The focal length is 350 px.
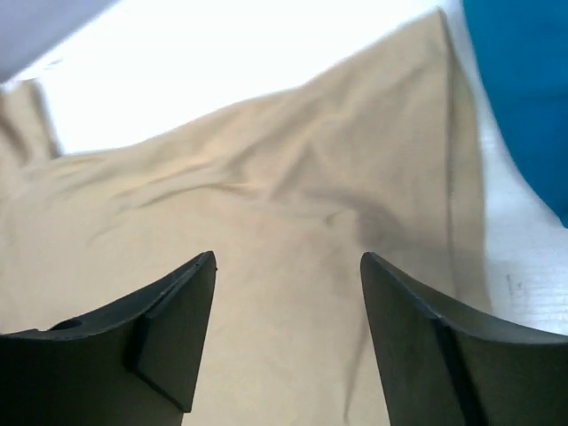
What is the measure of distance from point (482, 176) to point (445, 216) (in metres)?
0.03

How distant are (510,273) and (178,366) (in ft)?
0.57

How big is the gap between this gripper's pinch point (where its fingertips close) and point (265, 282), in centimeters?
11.8

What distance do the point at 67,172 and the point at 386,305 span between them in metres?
0.38

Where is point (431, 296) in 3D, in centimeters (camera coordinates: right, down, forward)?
(3.8, 2.1, 9.5)

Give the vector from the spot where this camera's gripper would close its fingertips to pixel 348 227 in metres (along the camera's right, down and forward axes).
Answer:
(0.039, -0.012, 0.078)

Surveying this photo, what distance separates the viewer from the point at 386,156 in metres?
0.21

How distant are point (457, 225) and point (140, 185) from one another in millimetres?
263

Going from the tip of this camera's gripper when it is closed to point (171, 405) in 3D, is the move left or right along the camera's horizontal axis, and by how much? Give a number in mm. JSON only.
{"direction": "left", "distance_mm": 32}

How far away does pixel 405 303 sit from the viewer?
9.5 centimetres

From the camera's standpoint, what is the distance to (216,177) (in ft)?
0.90

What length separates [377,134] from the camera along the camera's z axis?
0.21m

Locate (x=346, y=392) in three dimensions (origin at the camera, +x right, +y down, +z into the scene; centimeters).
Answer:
(3.8, 12.0, 24.0)

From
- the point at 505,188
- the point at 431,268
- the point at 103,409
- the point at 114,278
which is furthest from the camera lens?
the point at 114,278

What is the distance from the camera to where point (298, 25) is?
230mm

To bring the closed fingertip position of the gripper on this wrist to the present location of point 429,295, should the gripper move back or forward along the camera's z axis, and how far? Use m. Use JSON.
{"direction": "back", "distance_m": 0.054}

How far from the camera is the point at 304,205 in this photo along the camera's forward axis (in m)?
0.24

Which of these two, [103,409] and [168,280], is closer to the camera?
[103,409]

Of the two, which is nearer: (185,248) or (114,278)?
(185,248)

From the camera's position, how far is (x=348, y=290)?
0.23 meters

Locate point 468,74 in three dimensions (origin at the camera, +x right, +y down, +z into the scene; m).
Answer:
(0.096, -0.078, 0.187)

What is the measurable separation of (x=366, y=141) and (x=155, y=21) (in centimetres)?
21.2

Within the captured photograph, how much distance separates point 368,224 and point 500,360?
171 mm

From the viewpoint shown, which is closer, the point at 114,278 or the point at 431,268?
the point at 431,268

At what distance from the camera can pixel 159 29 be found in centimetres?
28.8

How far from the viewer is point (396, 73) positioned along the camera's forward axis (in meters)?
0.20

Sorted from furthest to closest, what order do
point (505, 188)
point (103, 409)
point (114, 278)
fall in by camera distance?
point (114, 278) > point (505, 188) > point (103, 409)
